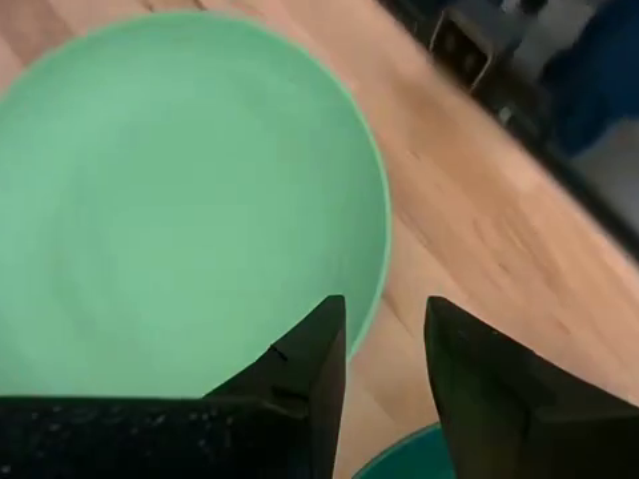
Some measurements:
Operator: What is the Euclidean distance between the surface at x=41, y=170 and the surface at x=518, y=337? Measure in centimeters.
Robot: That's roughly 32 cm.
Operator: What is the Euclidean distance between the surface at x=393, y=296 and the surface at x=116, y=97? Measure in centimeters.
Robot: That's roughly 23 cm.
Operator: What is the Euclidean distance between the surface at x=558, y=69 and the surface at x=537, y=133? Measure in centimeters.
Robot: That's roughly 4 cm.
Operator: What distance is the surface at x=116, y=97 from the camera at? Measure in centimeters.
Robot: Close to 29 cm.
